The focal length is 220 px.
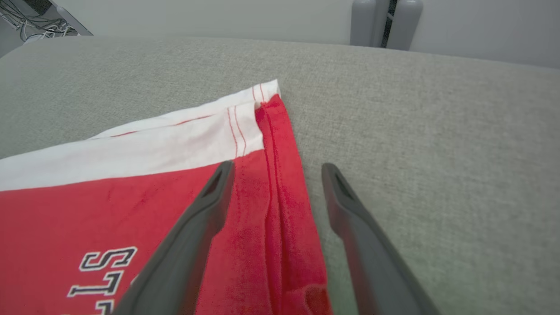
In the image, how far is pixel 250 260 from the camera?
0.097 m

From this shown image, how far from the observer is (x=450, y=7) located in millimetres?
334

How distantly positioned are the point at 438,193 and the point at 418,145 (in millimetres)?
28

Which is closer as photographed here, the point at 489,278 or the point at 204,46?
the point at 489,278

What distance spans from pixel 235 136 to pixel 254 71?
72mm

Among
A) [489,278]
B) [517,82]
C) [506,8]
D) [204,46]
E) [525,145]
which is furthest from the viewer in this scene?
[506,8]

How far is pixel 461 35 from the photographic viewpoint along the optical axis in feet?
1.190

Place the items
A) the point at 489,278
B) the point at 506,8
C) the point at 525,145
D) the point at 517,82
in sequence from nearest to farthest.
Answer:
the point at 489,278
the point at 525,145
the point at 517,82
the point at 506,8

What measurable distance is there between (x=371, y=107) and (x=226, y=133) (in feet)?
0.300

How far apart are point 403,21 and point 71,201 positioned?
0.488m

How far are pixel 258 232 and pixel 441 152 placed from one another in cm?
10.3

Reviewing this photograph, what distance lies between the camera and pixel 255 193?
11.5cm

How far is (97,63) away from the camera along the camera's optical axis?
240 millimetres

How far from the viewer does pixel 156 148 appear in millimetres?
138

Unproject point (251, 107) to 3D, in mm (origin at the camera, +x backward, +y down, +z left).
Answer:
(-139, -31, 18)

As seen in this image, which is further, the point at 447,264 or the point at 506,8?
the point at 506,8

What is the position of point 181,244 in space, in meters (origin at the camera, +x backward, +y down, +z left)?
(-0.065, 0.026, 0.029)

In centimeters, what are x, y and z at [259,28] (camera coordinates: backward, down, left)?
(-49.3, -29.0, 4.8)

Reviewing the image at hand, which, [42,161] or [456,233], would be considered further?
[42,161]

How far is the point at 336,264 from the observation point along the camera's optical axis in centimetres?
9.9

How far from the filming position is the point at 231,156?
0.432 ft

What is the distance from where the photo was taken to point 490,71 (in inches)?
5.57

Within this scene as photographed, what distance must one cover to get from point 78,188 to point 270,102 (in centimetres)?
12.9
